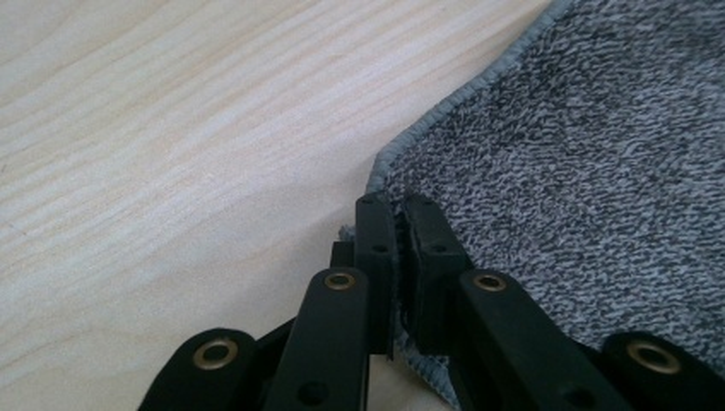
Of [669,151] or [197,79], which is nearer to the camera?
[669,151]

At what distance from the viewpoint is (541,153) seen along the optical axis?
108mm

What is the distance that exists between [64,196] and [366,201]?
9.8 cm

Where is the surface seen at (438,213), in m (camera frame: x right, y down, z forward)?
(0.018, 0.002, 0.091)

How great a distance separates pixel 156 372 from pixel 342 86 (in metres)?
0.106

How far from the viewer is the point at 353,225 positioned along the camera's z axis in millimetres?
116

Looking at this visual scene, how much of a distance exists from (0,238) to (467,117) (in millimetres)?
145

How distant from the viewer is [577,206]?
102 millimetres

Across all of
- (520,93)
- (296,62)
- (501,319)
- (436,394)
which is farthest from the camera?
(296,62)

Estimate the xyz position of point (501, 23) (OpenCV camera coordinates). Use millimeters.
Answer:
(54, -71, 144)

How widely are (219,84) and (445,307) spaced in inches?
4.23

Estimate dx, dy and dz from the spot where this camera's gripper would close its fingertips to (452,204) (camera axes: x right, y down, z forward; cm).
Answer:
(1.5, -0.8, -1.2)

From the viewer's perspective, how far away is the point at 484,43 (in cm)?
14.0

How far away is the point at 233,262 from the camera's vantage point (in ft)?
0.369

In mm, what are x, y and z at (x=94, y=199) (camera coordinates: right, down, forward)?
(-85, -2, 117)

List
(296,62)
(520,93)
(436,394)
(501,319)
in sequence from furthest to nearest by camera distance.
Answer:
(296,62) → (520,93) → (436,394) → (501,319)

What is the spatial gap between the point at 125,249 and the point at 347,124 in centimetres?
8.0

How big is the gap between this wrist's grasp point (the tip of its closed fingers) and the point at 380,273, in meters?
0.038

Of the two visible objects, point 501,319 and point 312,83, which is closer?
point 501,319

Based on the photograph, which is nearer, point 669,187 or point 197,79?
point 669,187

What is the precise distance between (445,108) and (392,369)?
74mm

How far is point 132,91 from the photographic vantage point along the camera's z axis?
12.9 centimetres

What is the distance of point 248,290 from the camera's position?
110mm

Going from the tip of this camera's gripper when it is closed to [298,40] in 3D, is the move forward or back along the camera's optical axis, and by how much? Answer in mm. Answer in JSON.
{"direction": "forward", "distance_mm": 24}

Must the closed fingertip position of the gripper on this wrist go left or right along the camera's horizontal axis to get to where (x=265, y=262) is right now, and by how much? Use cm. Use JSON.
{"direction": "left", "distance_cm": 3.9}

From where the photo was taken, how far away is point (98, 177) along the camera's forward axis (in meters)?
0.119

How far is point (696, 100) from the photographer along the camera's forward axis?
0.383ft
